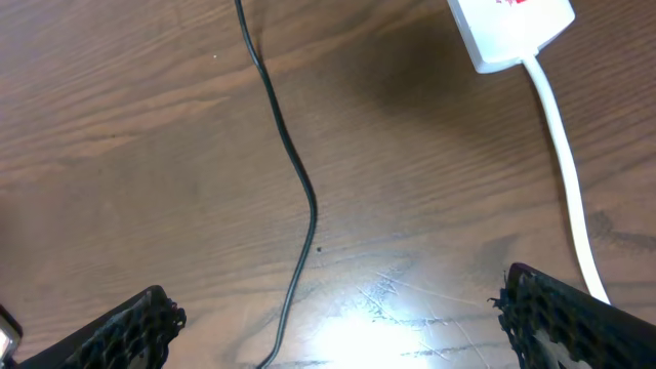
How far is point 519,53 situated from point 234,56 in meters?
0.227

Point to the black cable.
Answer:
(299, 171)

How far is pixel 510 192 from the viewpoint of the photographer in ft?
0.785

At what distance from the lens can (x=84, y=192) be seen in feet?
1.103

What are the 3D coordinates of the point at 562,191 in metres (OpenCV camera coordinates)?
(0.167, 0.006, 0.231)

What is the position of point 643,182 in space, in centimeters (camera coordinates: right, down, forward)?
(21.2, 0.0, 21.9)

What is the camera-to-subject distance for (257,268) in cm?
28.7

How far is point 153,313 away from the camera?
0.087 metres

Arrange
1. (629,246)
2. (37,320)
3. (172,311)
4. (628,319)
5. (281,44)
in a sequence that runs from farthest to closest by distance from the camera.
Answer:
(37,320) > (281,44) > (629,246) > (172,311) > (628,319)

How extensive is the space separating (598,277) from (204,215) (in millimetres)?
306

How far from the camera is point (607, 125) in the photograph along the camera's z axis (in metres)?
0.226

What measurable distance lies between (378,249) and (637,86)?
0.209 meters

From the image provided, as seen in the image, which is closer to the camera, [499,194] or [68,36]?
[499,194]

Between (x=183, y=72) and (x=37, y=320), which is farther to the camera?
(x=37, y=320)

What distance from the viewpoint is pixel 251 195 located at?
29.0cm

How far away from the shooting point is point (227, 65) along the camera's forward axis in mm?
300

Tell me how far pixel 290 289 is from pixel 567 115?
0.807ft

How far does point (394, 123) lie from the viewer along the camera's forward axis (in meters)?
0.262
